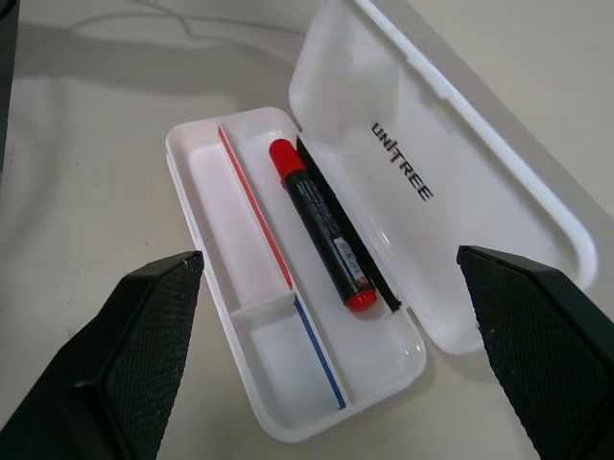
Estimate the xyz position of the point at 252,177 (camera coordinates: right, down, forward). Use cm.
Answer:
(-3.2, -3.3, 24.1)

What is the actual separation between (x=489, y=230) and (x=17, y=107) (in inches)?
12.36

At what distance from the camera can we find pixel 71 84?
0.938ft

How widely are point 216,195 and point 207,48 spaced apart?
16.4 centimetres

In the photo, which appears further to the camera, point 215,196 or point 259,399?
point 215,196

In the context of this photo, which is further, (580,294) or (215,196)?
(215,196)

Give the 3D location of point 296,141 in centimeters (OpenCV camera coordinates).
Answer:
(-0.4, -5.9, 25.3)

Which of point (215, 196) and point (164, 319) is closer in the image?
point (164, 319)

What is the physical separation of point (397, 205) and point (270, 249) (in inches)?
2.91

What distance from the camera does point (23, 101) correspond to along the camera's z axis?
271mm

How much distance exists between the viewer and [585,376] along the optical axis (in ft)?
0.20

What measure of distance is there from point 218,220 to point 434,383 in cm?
14.5

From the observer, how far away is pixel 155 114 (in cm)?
27.5

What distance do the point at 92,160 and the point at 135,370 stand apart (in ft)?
0.74

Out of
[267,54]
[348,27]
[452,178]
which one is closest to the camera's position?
[452,178]

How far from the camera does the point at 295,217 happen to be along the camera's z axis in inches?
8.95

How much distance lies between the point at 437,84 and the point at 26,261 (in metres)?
0.23

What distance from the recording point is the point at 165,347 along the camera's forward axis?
2.94 inches

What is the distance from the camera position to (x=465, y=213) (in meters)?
0.16

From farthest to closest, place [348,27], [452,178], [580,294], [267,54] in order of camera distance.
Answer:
[267,54] → [348,27] → [452,178] → [580,294]

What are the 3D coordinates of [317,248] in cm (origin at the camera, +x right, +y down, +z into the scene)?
(0.8, 1.1, 21.3)

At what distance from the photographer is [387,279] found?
0.20 metres

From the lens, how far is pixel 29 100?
27.3 cm
